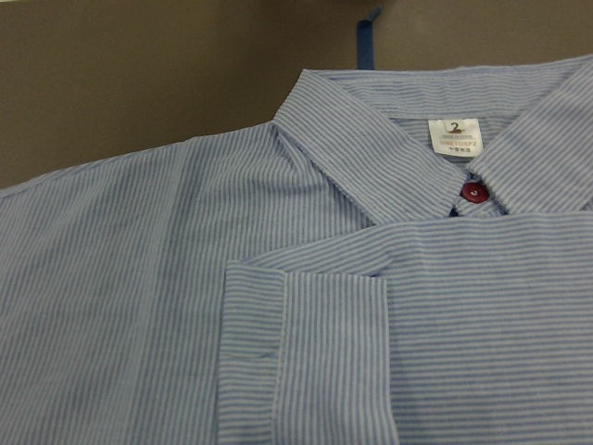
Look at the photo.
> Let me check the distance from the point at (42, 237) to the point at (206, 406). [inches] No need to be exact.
approximately 5in
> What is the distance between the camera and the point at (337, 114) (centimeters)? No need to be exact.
approximately 23cm
